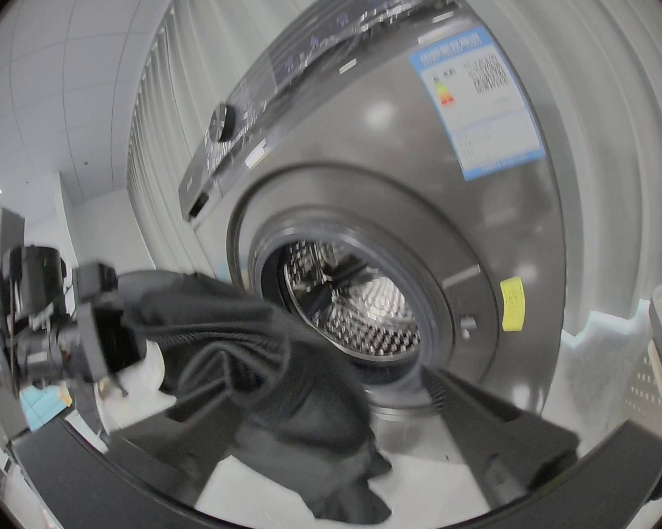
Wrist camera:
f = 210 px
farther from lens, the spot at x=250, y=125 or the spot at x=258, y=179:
the spot at x=258, y=179
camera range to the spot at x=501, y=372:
17.5 cm
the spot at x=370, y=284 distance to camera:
60.5 cm
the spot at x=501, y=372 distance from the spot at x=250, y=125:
41.1 cm
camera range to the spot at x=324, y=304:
63.0 cm
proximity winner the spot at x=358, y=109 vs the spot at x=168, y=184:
the spot at x=358, y=109
